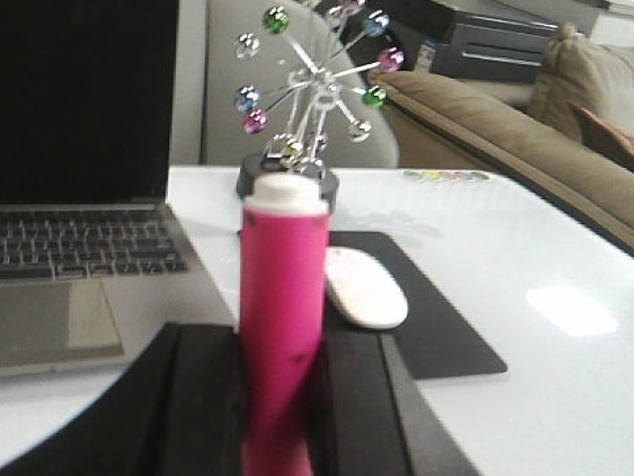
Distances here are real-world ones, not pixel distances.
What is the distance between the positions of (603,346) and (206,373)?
54.8cm

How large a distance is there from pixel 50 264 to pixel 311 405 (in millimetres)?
404

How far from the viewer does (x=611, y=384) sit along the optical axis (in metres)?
0.526

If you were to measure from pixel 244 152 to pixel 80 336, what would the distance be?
19.50 inches

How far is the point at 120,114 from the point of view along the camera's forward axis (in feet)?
1.778

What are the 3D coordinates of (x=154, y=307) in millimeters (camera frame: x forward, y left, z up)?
(450, 115, -49)

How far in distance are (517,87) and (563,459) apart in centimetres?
172.7

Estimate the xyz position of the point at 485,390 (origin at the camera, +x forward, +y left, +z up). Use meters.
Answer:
(0.478, -0.121, -0.110)

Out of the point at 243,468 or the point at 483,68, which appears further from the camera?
the point at 483,68

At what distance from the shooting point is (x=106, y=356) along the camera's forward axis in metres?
0.397

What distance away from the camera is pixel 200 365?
10.2cm

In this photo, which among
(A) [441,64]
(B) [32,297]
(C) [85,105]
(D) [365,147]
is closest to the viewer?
(B) [32,297]

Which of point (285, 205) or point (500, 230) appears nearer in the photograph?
point (285, 205)

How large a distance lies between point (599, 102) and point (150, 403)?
1792 mm

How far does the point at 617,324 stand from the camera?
615 millimetres

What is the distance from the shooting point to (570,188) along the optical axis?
1.270 metres

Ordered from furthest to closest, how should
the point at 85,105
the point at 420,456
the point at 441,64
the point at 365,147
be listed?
1. the point at 441,64
2. the point at 365,147
3. the point at 85,105
4. the point at 420,456

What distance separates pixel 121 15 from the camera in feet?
1.684

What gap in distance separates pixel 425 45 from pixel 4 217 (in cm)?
157.0

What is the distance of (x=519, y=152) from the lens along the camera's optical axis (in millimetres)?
1362

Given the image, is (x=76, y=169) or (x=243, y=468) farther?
(x=76, y=169)

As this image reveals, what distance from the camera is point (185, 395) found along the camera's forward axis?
3.72 inches

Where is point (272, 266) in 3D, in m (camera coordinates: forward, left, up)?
(0.103, 0.007, -0.005)
